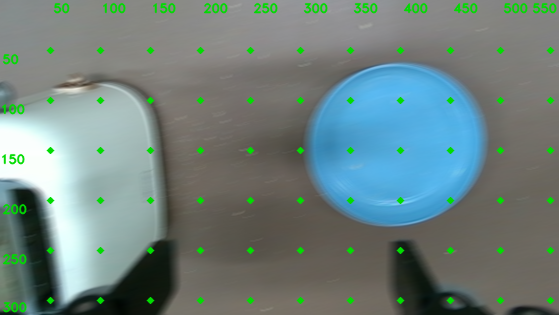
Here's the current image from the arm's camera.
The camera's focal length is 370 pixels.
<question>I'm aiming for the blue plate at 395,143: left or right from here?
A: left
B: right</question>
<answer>B</answer>
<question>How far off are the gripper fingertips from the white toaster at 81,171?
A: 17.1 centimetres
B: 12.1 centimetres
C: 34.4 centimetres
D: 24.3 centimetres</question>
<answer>D</answer>
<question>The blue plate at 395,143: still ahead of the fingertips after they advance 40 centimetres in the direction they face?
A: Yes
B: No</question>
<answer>B</answer>
